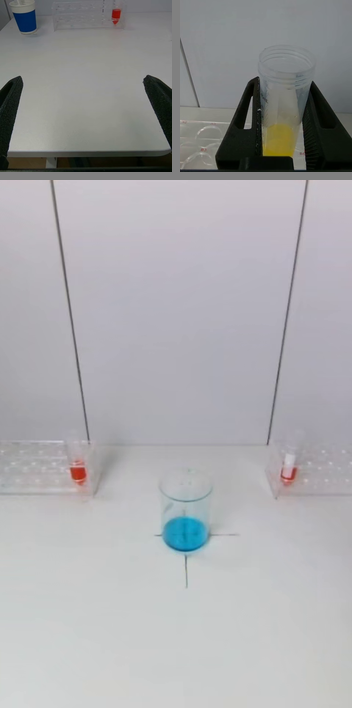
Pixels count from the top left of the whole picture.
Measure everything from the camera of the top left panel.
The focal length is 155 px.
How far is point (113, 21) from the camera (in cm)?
52.2
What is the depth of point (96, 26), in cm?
53.9
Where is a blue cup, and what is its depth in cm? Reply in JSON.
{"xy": [24, 16], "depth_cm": 48.2}
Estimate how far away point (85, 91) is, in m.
0.30
